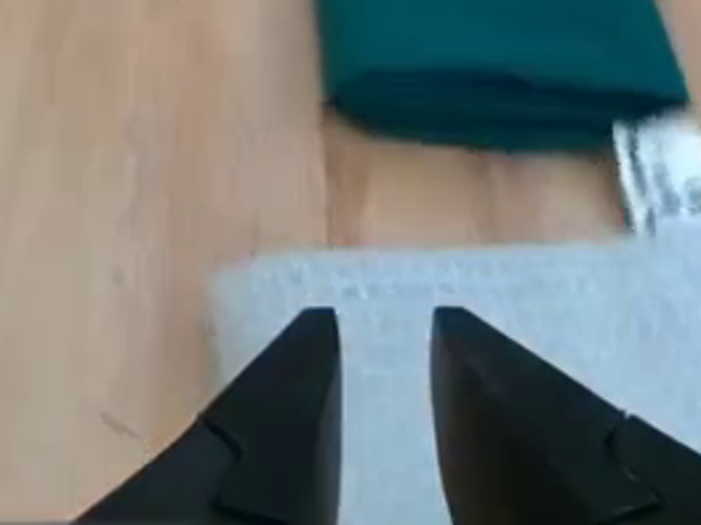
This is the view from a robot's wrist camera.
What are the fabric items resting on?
A wooden surface
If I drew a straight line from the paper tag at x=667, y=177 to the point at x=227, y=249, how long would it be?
Approx. 14.8 cm.
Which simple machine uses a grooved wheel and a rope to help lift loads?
A pulley
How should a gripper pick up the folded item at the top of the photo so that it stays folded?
Pinch all of its layers together and lift it slowly.
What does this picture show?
Two black gripper fingers reach over a pale cloth on a wooden surface, with a folded dark teal fabric item and a white tag-like piece nearby.
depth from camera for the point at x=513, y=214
Approx. 27.2 cm.
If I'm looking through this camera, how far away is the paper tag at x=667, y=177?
Approx. 28.8 cm.
